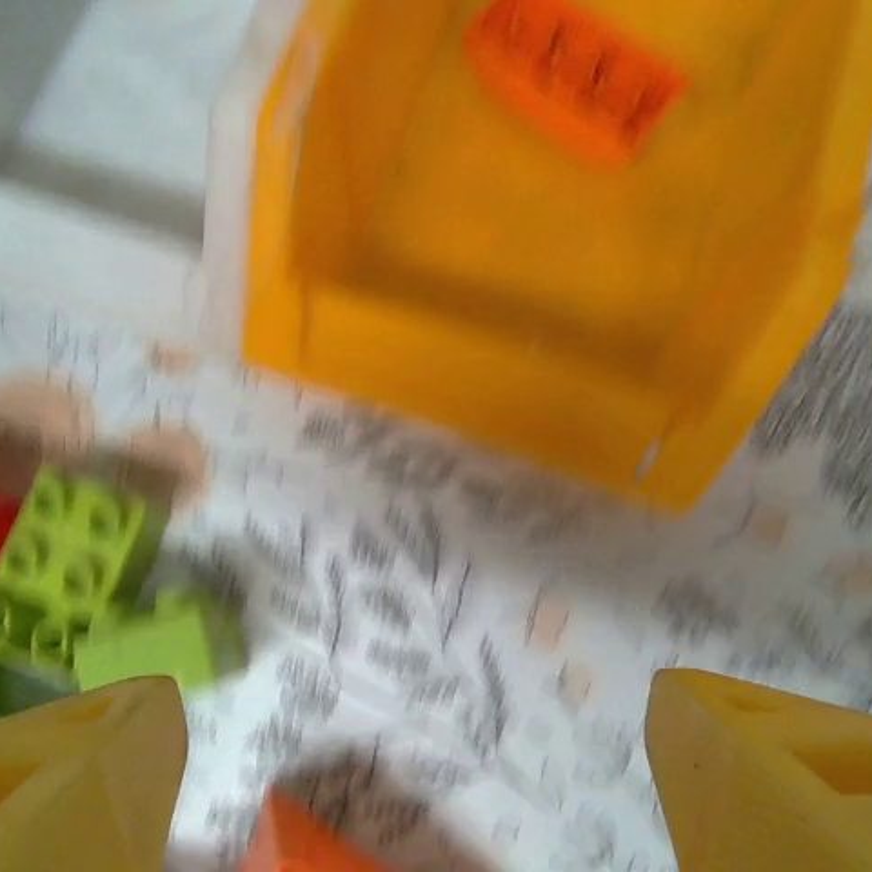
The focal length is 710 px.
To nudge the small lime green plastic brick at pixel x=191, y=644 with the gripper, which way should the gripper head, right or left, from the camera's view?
left
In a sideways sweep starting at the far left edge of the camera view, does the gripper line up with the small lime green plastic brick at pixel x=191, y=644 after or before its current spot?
before
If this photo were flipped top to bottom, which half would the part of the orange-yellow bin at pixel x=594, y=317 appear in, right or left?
right
